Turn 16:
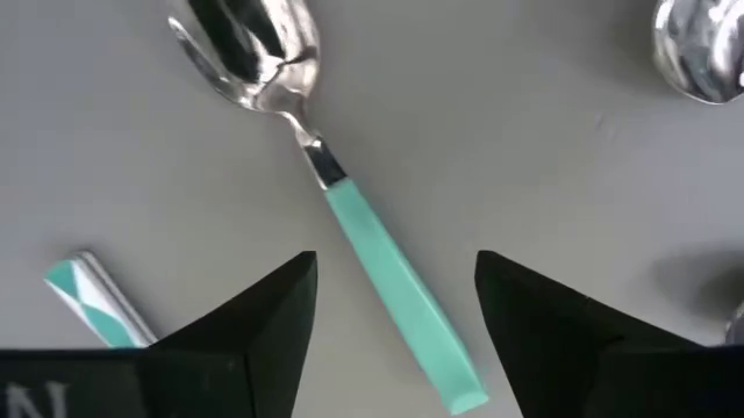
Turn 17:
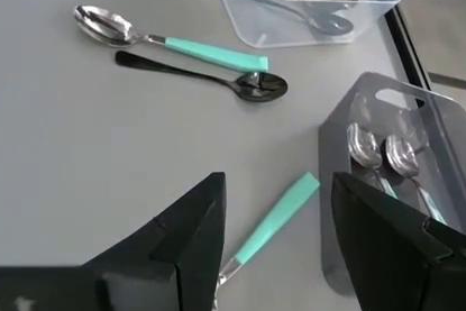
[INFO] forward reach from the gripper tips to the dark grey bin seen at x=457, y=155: 25 cm.
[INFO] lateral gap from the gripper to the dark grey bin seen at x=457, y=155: Right by 20 cm.
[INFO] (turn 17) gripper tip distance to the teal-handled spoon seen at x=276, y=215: 21 cm.
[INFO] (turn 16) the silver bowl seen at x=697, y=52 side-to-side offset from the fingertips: Right by 8 cm.
